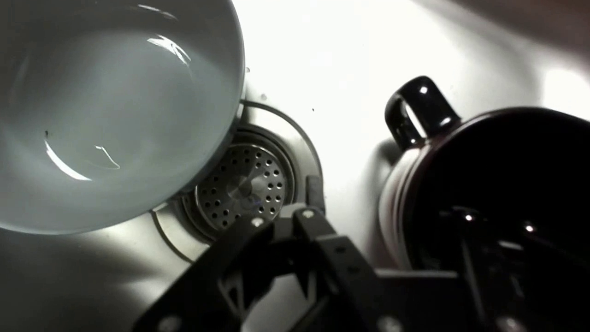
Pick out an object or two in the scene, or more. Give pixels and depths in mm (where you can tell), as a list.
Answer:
- brown mug (502, 175)
- bowl (115, 115): 240 mm

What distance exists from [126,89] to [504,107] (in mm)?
274

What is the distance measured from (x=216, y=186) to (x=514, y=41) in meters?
0.25

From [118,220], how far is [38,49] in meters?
0.15

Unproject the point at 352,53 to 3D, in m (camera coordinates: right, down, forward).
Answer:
(0.041, -0.086, 0.255)

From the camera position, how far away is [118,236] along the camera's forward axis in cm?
23.7

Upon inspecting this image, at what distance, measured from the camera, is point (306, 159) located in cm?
24.3

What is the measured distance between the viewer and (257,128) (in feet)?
0.81

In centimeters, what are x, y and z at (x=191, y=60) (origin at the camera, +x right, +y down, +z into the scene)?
(-7.9, -7.8, 24.9)

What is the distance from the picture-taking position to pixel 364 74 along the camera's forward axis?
9.95 inches

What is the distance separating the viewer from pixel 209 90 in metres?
0.24

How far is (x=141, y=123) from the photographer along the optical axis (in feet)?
0.79

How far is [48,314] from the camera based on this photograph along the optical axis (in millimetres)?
224

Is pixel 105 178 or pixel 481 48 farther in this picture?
pixel 481 48

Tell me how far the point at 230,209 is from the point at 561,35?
0.28m

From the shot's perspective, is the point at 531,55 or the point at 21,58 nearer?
the point at 21,58

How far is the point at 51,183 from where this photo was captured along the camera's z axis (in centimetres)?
20.8
